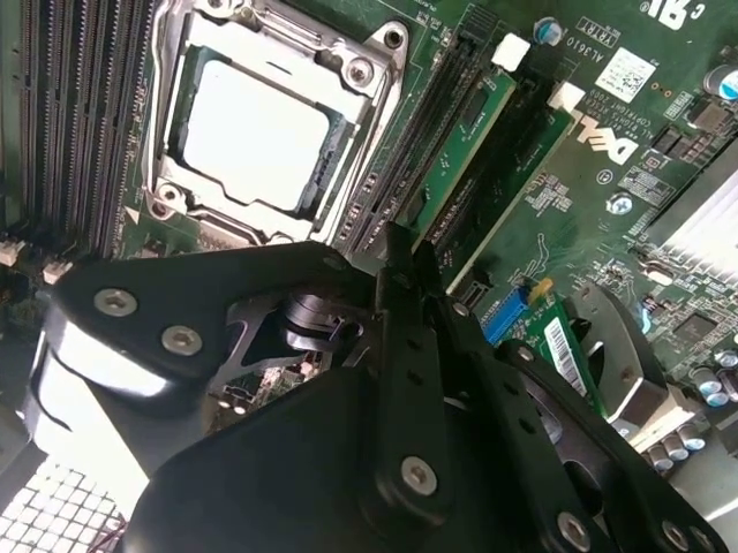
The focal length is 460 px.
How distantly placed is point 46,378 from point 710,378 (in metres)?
0.224

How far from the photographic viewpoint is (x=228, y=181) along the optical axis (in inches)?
6.41

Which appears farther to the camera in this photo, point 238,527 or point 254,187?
point 254,187

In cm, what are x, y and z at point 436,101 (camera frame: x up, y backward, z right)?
(5.4, -14.4, 2.2)

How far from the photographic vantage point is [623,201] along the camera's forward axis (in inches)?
6.05

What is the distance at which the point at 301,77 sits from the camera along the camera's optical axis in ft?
0.462

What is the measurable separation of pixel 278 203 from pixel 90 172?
0.245ft

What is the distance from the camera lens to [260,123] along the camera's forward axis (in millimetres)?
149

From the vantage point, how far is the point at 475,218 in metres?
0.151

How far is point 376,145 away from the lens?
0.503 ft

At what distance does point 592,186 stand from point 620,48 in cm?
4.3

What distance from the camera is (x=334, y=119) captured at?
14.7 centimetres

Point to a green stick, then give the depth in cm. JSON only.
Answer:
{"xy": [464, 145], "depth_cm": 13.9}

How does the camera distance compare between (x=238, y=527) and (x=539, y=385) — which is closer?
(x=238, y=527)

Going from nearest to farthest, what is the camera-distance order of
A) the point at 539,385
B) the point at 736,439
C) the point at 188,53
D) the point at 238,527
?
the point at 238,527 < the point at 539,385 < the point at 188,53 < the point at 736,439

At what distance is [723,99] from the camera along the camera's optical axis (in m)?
0.135

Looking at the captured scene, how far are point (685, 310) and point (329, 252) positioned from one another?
0.479ft

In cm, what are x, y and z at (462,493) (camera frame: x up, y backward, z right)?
(-3.5, -7.2, 1.5)
